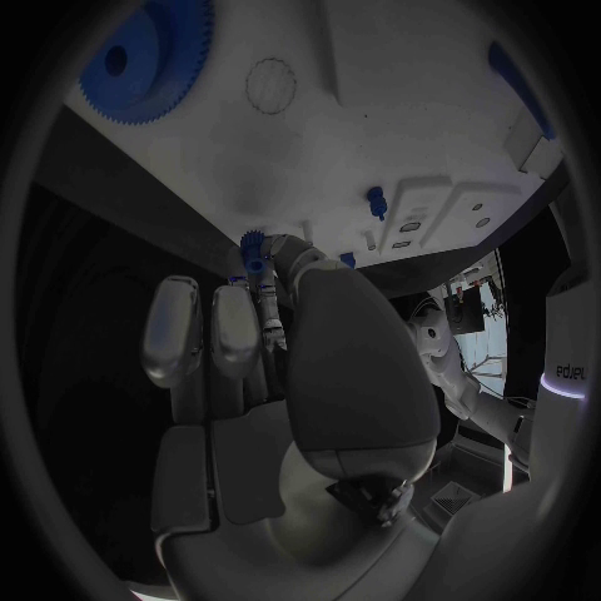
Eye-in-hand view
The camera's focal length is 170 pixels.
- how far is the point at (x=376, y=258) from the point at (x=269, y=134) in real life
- 21.9 cm.
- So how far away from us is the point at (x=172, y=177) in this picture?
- 8.1 cm.
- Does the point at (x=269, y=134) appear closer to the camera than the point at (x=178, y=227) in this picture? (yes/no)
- Yes.
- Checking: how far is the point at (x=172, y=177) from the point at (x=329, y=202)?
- 12.0 cm.
